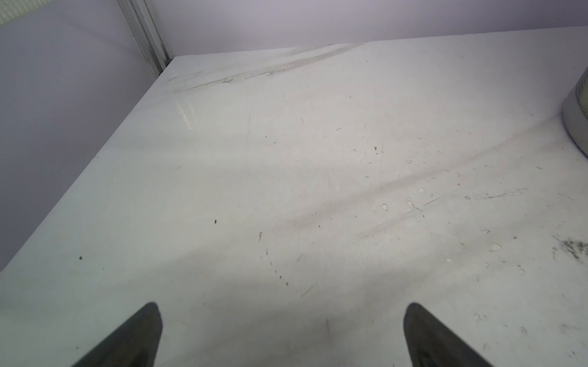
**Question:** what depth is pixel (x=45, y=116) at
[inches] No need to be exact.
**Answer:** 9 in

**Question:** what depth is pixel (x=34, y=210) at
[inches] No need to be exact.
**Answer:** 9 in

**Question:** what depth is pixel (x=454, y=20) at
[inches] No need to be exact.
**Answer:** 14 in

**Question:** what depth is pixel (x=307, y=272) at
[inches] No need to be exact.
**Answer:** 6 in

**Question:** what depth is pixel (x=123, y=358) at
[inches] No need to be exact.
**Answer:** 3 in

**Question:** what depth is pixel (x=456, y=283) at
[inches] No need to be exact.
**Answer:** 6 in

